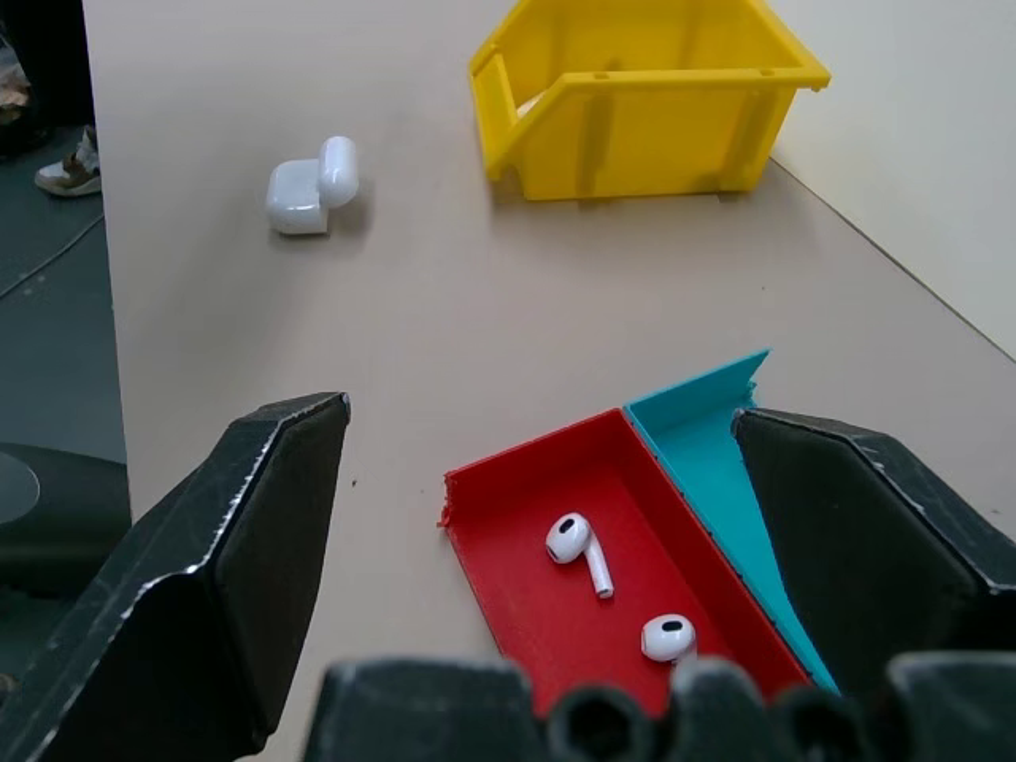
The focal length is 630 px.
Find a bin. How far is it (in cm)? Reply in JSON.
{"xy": [608, 99], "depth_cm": 30.5}
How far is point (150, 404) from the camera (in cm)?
26.3
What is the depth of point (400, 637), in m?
0.205
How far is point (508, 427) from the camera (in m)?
0.258
